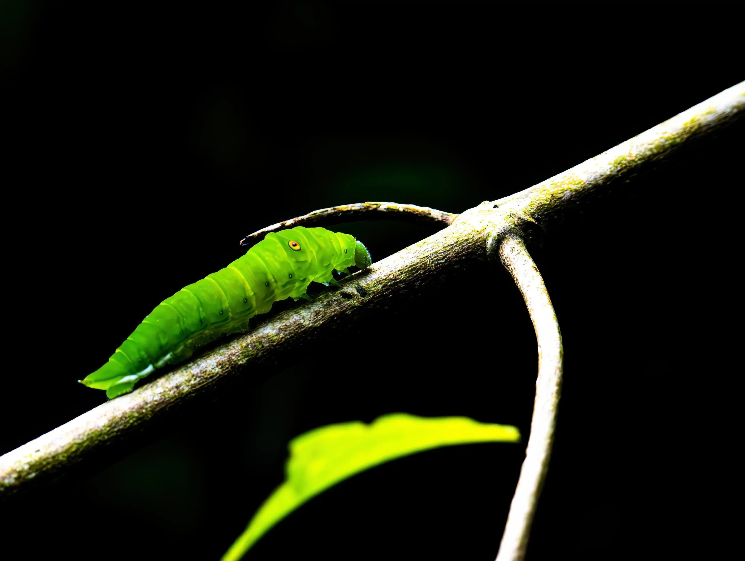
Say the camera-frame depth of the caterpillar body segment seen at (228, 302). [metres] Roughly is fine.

0.09 metres

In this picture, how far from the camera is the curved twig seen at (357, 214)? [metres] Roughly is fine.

0.09 metres

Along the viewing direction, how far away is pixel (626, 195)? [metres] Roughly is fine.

0.08 metres

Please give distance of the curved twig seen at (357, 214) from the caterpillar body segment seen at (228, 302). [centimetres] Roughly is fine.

2 centimetres

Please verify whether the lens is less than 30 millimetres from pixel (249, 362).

No

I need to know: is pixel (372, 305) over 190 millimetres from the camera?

No

